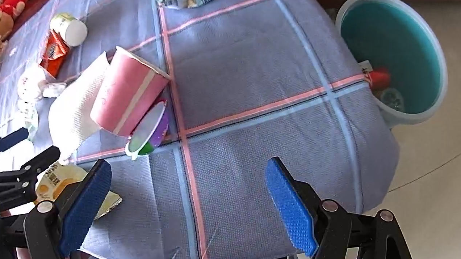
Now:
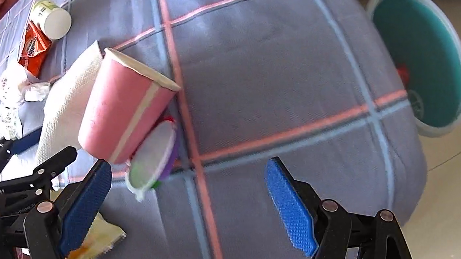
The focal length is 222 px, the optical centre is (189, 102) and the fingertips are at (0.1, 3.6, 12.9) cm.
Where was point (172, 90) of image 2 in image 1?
[166, 78]
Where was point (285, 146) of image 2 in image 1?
[253, 120]
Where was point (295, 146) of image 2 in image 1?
[260, 120]
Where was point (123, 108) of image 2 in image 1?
[128, 89]
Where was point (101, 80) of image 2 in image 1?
[111, 68]
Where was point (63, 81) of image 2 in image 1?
[77, 82]
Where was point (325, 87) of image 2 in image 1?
[286, 74]
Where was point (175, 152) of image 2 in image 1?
[166, 128]
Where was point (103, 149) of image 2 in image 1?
[110, 122]
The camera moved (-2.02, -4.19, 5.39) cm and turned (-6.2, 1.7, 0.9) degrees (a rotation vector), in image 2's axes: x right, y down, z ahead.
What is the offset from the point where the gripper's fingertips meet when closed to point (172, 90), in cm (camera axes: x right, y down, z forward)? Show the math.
Same point in image 1: (166, 78)
Lens distortion: small
Corrected for the turn = (166, 78) rotated by (6.2, -1.7, -0.9) degrees = (158, 54)
Parallax in y = 54 − 90 = -36 px
Pixels from centre = 54 − 102 = -48 px
Depth = (focal length × move down − pixels from centre × move ahead) ÷ parallax = (222 × (-4.19) − (-48) × 5.39) ÷ (-36) = (-930.18 − (-258.72)) ÷ (-36) = -671.46 ÷ (-36) = 18.7 cm
Right of the camera = (x − centre x) × depth ÷ focal length = (172 − 189) × 18.7 ÷ 222 = -1.4 cm
Down from the camera = (y − centre y) × depth ÷ focal length = (90 − 102) × 18.7 ÷ 222 = -1.0 cm
From the fingertips = (right, down, depth) − fingertips = (-1.4, -1.0, 18.7) − (0.1, 3.6, 12.9) = (-1.5, -4.6, 5.8) cm
If I closed now, would that point be between the fingertips? no
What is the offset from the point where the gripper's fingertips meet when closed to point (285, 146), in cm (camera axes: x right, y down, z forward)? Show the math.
Same point in image 1: (253, 120)
Lens distortion: small
Corrected for the turn = (253, 120) rotated by (6.2, -1.7, -0.9) degrees = (246, 95)
Parallax in y = 95 − 146 = -51 px
Pixels from centre = 95 − 102 = -7 px
Depth = (focal length × move down − pixels from centre × move ahead) ÷ parallax = (222 × (-4.19) − (-7) × 5.39) ÷ (-51) = (-930.18 − (-37.73)) ÷ (-51) = -892.45 ÷ (-51) = 17.5 cm
Right of the camera ≈ 8.3 cm
Down from the camera ≈ 3.7 cm
From the fingertips = (right, down, depth) − fingertips = (8.3, 3.7, 17.5) − (0.1, 3.6, 12.9) = (8.2, 0.1, 4.6) cm
If I closed now, would that point be between the fingertips? no
